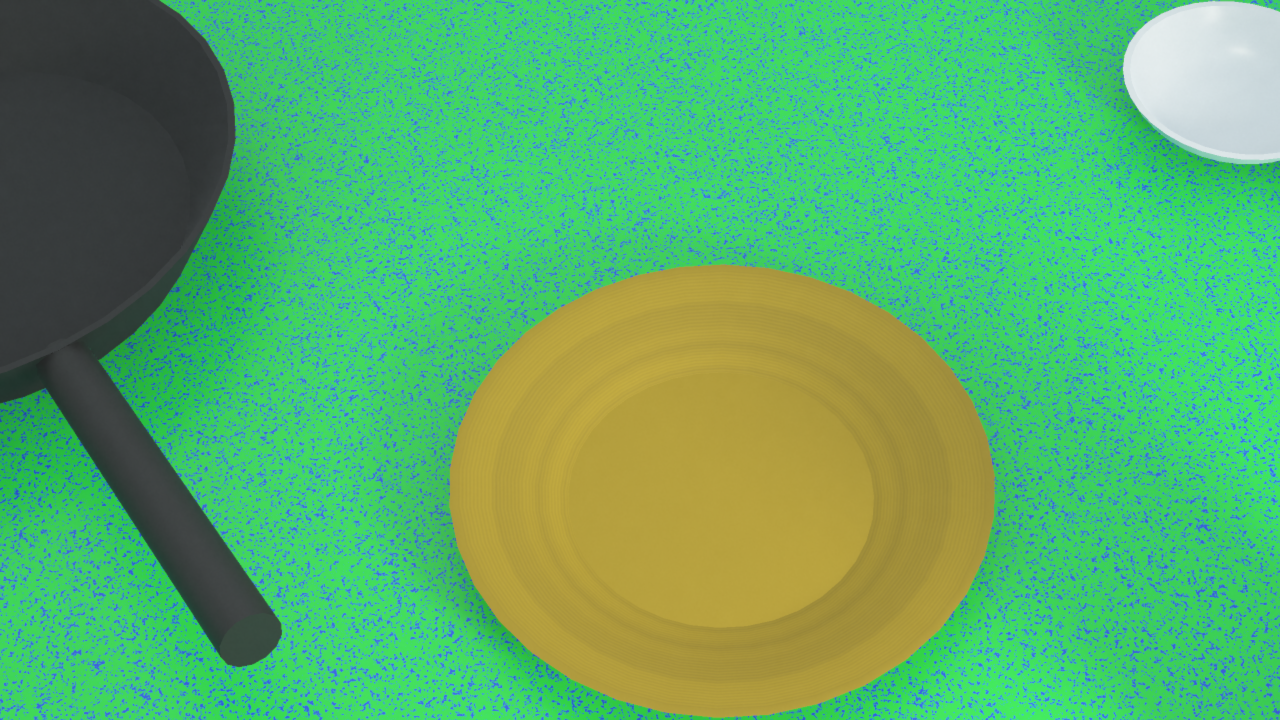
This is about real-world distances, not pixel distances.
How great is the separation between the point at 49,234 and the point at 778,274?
307 millimetres

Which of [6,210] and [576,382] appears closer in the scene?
[576,382]

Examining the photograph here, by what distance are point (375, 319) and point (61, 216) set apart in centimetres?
14.8

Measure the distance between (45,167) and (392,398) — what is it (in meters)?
0.203

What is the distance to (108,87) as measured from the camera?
883mm

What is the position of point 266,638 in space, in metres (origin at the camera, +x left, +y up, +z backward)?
(0.122, -0.091, -0.643)

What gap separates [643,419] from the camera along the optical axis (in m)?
0.764

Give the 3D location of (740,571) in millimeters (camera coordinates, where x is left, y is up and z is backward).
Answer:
(-37, -77, -721)

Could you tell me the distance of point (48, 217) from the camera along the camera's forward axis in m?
0.837

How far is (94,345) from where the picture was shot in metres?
0.768

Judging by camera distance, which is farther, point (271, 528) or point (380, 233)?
point (380, 233)

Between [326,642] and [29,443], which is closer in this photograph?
[326,642]

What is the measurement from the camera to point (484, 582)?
27.73 inches

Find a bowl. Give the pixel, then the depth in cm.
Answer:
(1211, 79), 86.8 cm

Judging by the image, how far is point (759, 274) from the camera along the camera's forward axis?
0.788 m

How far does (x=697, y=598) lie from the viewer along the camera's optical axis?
71.5 centimetres

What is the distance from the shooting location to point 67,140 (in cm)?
86.4

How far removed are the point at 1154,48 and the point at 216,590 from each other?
476 millimetres
